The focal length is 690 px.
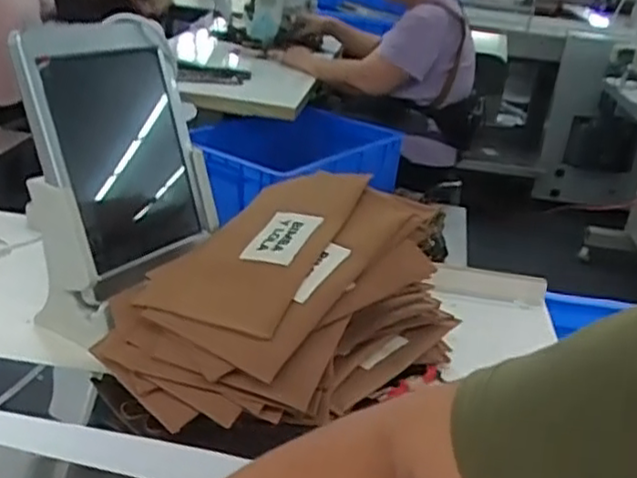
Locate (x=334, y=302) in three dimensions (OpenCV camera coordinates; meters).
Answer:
(0.011, 0.044, 0.477)

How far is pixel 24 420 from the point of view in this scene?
0.448 metres

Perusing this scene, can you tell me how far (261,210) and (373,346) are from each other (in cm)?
13.8

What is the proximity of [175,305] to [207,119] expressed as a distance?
1.313m

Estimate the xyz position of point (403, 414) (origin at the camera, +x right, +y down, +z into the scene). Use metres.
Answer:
(0.039, 0.082, 0.321)

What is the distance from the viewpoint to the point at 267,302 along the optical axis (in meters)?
0.462

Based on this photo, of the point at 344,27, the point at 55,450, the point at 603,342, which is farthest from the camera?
the point at 344,27

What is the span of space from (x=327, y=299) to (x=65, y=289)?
220mm

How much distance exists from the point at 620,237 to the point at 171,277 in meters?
2.600

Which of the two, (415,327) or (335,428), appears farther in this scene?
(415,327)

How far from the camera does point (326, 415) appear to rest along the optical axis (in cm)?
47.7

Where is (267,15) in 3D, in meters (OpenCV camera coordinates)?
(-0.159, -0.699, 2.194)

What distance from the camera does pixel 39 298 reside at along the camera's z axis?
61.1 cm

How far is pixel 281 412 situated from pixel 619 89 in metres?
2.430

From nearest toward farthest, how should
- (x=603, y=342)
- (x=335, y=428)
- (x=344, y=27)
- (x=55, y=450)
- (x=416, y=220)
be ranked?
1. (x=603, y=342)
2. (x=335, y=428)
3. (x=55, y=450)
4. (x=416, y=220)
5. (x=344, y=27)

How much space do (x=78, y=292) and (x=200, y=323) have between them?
0.144m

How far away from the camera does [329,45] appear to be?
2.467 meters

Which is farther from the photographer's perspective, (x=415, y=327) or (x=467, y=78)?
(x=467, y=78)

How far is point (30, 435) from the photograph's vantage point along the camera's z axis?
44.0cm

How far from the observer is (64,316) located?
56.9 cm

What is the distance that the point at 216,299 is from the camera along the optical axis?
0.464 metres

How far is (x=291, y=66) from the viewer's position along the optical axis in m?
2.170

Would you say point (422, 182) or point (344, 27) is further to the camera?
point (344, 27)
